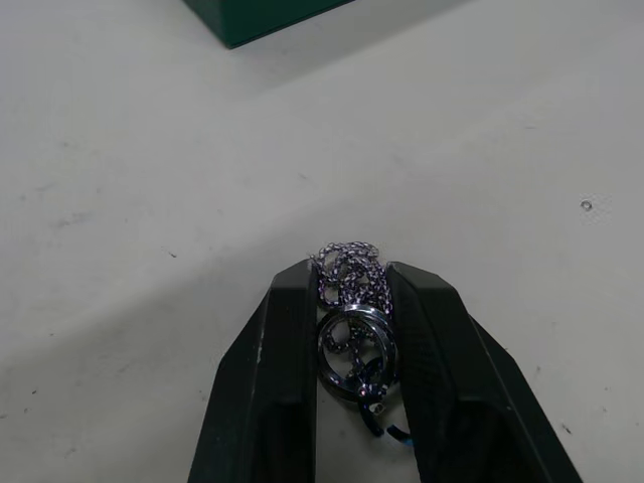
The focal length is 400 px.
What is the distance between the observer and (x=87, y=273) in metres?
0.104

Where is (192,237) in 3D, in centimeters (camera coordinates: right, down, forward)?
(-3.6, -0.1, 11.1)

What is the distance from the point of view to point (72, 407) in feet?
0.289

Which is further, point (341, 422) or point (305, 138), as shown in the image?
point (305, 138)

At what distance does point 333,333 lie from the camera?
9.3cm

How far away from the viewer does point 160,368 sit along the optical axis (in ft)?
0.306

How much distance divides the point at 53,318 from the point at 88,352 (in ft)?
0.045

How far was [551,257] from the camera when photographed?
116 mm

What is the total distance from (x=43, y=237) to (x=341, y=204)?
0.279 feet

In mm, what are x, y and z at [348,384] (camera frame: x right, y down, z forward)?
(6, 32, 88)

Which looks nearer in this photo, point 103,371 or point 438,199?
point 103,371

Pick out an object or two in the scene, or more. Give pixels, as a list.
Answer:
- chain (350, 299)

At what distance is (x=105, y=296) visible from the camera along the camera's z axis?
10.1cm

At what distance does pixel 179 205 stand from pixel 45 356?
0.050m

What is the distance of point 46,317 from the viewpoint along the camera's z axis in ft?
0.321

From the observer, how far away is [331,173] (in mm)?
125

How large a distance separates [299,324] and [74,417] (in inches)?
2.33
